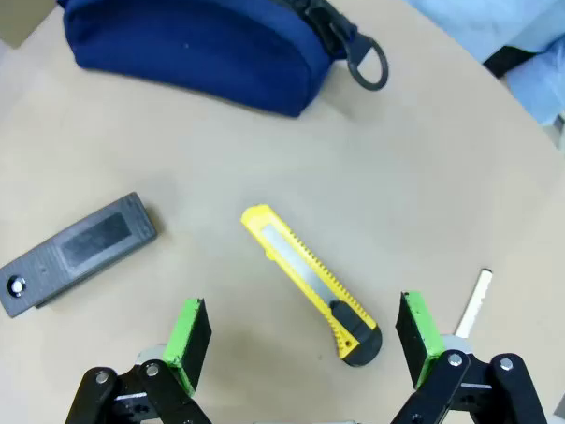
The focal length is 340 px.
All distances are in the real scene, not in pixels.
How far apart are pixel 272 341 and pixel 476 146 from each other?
25.0 cm

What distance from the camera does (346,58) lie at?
210 millimetres

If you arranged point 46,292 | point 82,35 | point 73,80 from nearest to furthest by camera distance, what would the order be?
point 46,292
point 82,35
point 73,80

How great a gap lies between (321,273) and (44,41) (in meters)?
0.337

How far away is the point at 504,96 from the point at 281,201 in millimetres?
267

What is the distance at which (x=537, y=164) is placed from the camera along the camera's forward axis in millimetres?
291

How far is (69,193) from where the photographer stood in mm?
235

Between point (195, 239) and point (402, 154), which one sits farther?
point (402, 154)

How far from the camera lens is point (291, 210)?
0.254m

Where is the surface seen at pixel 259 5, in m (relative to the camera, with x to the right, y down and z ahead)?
(-0.014, -0.123, 0.177)

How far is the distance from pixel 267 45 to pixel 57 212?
8.00 inches

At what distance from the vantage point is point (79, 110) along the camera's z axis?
0.243 metres

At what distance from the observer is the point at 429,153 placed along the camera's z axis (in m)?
0.274

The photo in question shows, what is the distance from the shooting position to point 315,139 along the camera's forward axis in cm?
26.3

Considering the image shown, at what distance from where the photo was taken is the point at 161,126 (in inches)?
9.85

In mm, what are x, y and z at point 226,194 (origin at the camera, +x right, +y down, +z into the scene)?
(-41, -13, 250)

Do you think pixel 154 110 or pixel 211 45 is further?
pixel 154 110

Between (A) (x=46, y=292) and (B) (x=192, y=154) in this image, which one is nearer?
(A) (x=46, y=292)

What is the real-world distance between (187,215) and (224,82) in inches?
3.97

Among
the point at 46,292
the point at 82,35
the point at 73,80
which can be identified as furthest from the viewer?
the point at 73,80

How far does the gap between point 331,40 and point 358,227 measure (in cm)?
13.9

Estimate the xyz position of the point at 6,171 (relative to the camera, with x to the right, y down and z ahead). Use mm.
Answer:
(-244, -37, 229)

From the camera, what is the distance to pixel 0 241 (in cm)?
22.2
